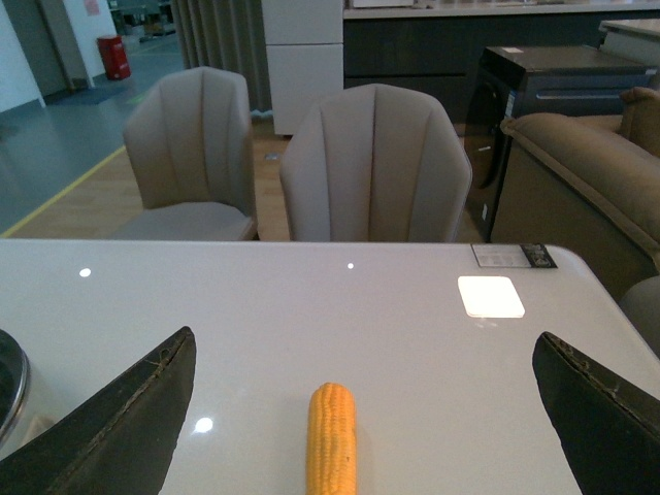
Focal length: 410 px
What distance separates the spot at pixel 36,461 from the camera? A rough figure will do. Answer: 6 cm.
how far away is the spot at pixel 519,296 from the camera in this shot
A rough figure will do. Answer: 66 cm.
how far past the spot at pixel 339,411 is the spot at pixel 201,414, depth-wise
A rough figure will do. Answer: 7 cm.
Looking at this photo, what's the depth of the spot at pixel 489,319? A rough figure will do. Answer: 62 cm.
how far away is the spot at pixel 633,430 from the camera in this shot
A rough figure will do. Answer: 7 cm.
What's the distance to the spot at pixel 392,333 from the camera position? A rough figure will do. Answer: 60 cm.
